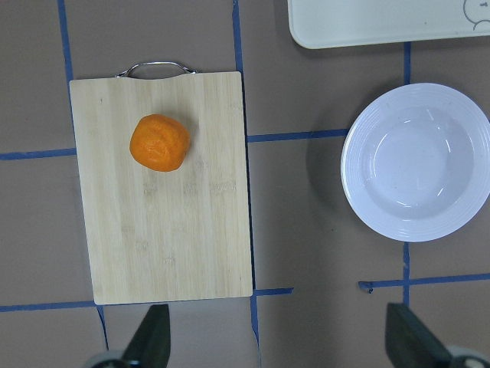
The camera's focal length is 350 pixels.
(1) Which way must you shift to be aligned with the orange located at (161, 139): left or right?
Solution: In this image, the orange located at (161, 139) sits on the gripper's left.
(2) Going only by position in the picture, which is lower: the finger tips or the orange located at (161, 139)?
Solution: The finger tips are lower in the picture.
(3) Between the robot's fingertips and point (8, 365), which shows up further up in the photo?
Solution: The robot's fingertips are further up in the photo.
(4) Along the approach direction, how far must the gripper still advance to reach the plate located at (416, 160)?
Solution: The gripper's remaining advance to be level with the plate located at (416, 160) is 373 mm.
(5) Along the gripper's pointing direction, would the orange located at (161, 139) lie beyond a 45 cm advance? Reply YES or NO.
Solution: NO.
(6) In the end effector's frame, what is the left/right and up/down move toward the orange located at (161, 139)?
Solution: In the tool frame, pointing the fingers straight at the orange located at (161, 139) calls for a shift of 121 mm left and 82 mm up.
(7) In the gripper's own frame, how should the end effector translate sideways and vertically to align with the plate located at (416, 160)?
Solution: In gripper coordinates, pointing the fingers straight at the plate located at (416, 160) calls for a shift of 234 mm right and 52 mm up.
